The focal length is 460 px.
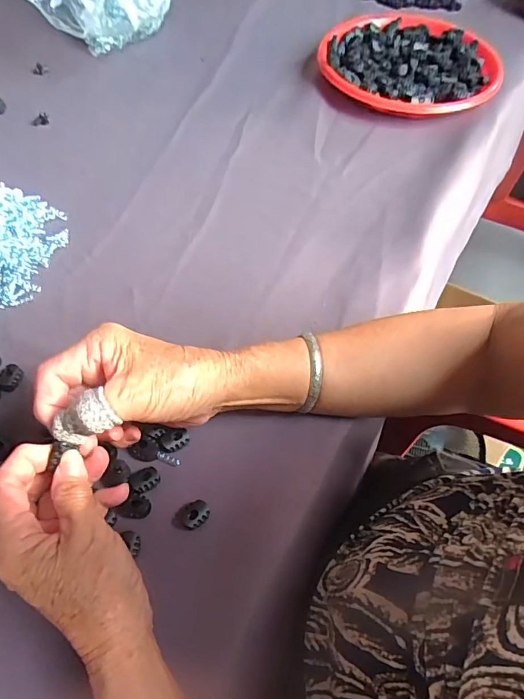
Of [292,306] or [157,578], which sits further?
[292,306]

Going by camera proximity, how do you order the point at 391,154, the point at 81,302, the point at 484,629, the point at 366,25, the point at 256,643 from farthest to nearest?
the point at 366,25, the point at 391,154, the point at 81,302, the point at 256,643, the point at 484,629

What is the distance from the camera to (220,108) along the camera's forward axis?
2.154ft

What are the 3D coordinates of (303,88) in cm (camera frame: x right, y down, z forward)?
(5.4, -30.9, 69.6)

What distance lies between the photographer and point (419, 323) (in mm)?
353

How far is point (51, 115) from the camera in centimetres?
63.6

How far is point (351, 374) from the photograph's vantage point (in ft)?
1.119

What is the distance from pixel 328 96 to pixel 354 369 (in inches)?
17.85

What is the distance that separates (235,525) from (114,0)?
0.669m

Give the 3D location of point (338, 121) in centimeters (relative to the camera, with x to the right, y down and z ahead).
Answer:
(9.5, -25.5, 65.0)

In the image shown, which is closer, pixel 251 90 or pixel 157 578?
pixel 157 578

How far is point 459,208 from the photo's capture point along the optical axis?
568 millimetres

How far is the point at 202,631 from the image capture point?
273 mm

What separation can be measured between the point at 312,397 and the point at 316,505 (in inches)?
3.33

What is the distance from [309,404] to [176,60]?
1.911 feet

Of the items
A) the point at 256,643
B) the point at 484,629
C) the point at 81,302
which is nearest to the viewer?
the point at 484,629

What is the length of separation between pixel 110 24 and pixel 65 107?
0.447 ft

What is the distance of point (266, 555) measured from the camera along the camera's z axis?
1.014 ft

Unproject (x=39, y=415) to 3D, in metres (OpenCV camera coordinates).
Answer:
(-0.138, 0.046, 0.282)

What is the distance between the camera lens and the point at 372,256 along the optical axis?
49.3cm

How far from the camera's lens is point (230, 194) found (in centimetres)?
55.4

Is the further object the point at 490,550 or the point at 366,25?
the point at 366,25

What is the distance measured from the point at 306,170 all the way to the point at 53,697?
1.842 ft
